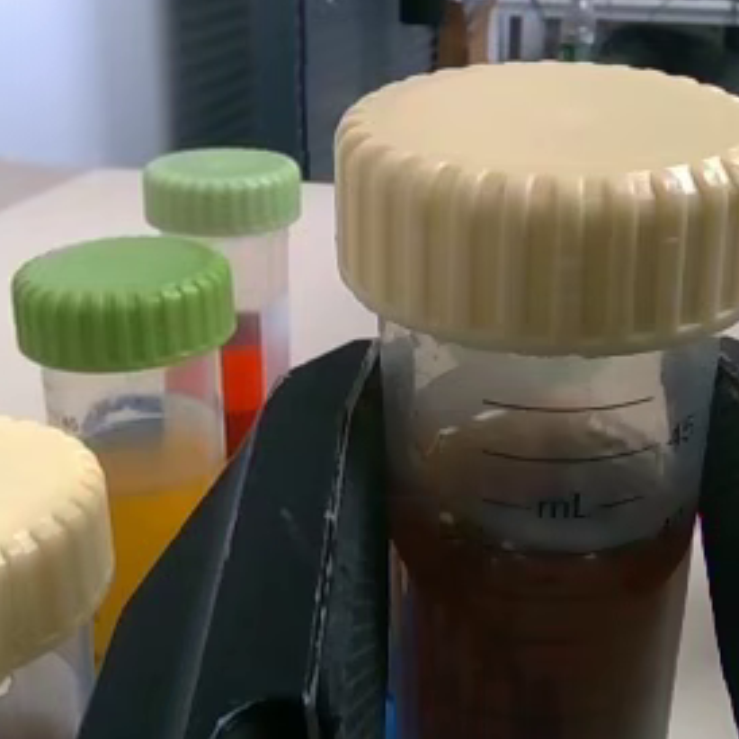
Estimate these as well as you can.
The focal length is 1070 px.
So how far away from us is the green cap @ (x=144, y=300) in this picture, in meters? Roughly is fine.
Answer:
The depth is 0.16 meters.
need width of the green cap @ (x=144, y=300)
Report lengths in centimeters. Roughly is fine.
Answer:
Probably around 3 centimeters.
